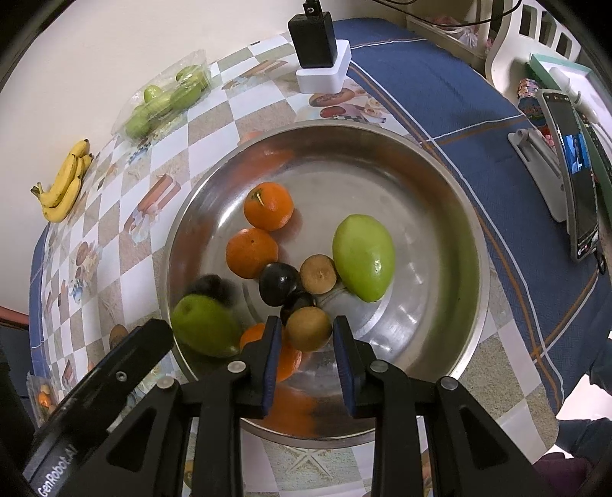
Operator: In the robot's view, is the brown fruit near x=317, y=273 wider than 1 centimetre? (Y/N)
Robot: Y
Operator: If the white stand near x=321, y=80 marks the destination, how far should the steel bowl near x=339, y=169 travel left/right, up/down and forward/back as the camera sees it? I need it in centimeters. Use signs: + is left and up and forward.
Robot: (1.0, 12.5, 1.9)
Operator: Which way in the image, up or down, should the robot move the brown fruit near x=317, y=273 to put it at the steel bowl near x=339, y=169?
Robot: up
